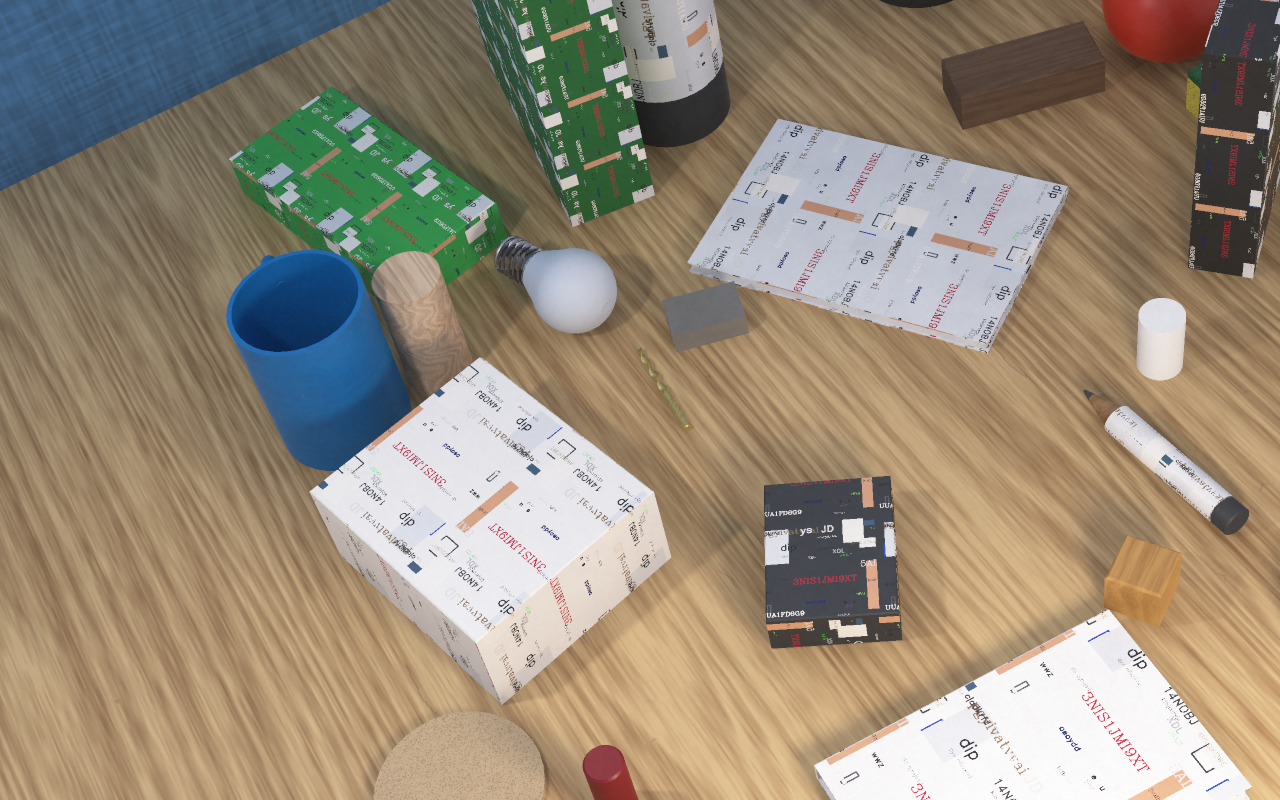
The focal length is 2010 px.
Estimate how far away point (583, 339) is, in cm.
122.7
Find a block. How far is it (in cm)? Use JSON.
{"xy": [1023, 75], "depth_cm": 126.8}
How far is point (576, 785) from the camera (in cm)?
103.5
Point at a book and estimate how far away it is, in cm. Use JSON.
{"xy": [1046, 734], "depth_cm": 99.4}
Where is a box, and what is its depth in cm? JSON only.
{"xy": [493, 526], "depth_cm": 106.8}
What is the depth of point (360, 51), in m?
1.435
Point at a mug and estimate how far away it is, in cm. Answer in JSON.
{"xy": [328, 375], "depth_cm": 113.0}
